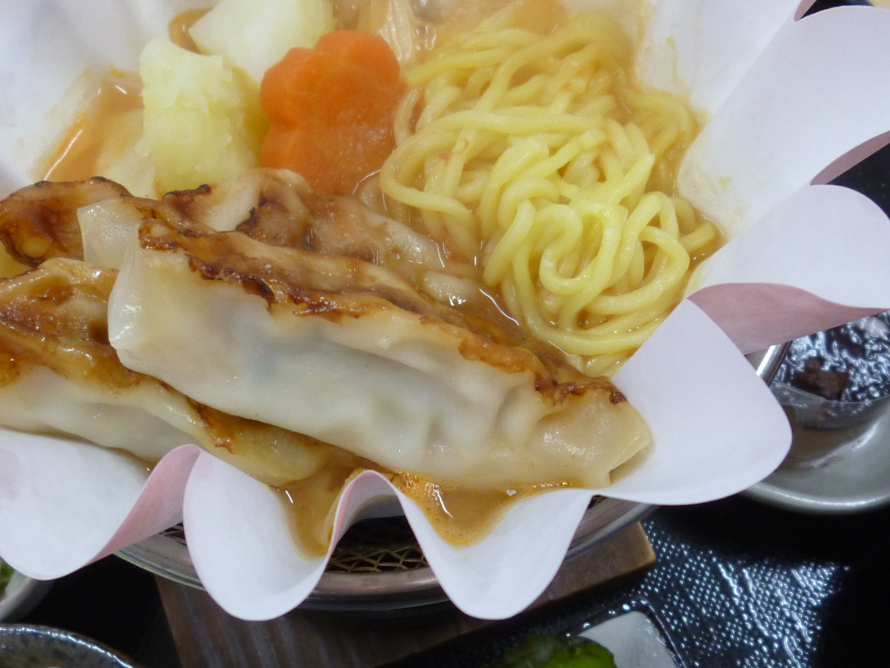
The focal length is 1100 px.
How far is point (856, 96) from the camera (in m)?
0.204
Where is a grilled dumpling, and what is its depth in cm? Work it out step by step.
Pixel: (351, 354)
Opposite edges: (86, 251), (631, 457)
Apparent size = √((631 - 86)² + (457 - 251)²) = 583 px
Real size ≈ 10.4 cm
Depth = focal length · real size / apparent size = 1100 · 10.4 / 583 = 19.6 cm
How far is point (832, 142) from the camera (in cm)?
20.7
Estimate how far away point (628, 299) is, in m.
0.225
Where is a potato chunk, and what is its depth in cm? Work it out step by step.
Pixel: (198, 117)
Opposite edges: (167, 40), (222, 181)
Apparent size = √((222 - 167)² + (181 - 40)²) = 151 px
Real size ≈ 3.2 cm
Depth = focal length · real size / apparent size = 1100 · 3.2 / 151 = 23.3 cm
